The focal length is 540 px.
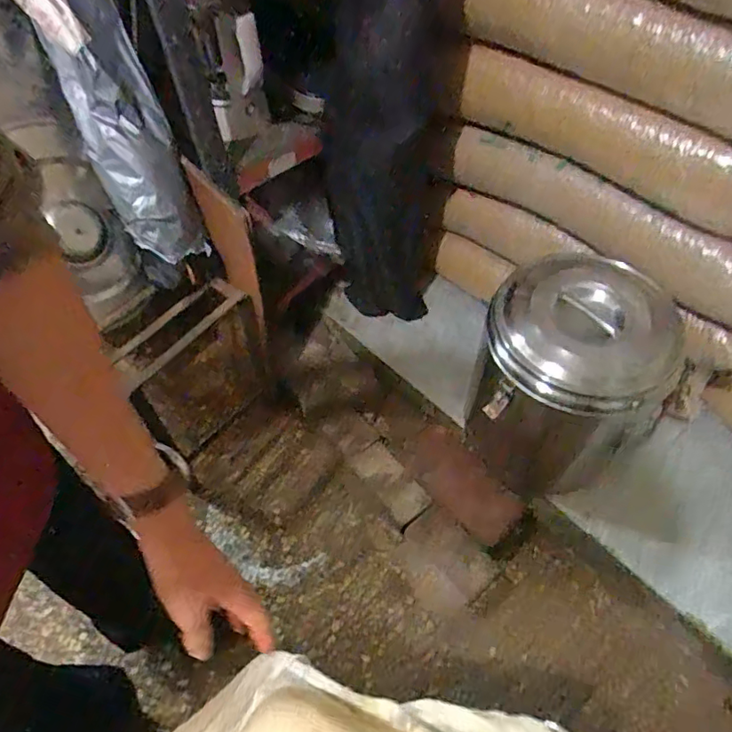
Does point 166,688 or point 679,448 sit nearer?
point 166,688

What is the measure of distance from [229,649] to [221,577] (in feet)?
2.298

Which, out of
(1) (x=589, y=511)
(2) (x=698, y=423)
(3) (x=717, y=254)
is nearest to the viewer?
(3) (x=717, y=254)

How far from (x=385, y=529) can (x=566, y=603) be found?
0.406m

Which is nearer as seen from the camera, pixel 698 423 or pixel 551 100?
pixel 551 100

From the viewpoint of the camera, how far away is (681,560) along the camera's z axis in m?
1.125

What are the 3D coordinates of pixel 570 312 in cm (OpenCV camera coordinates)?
(37.5, -9.8, 98.5)

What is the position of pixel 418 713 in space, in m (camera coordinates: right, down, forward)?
(0.063, 0.415, 0.641)

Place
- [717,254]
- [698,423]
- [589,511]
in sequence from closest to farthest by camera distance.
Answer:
[717,254] < [589,511] < [698,423]

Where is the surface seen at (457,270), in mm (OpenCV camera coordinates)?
(245, -257, 1447)

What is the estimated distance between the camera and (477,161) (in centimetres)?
126.5

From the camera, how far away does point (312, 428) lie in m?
1.342

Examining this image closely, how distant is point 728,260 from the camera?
40.09 inches

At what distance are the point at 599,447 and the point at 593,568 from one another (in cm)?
25.5

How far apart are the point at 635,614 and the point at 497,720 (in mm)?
604

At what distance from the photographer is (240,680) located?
0.637m

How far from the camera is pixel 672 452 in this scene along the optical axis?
1.287 m

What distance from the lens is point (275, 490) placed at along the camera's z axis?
4.188ft

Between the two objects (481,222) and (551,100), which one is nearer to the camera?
(551,100)

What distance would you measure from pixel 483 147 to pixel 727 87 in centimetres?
47.2

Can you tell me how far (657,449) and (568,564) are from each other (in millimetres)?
382

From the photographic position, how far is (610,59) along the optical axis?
937mm

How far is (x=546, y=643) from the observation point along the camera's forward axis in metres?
1.092
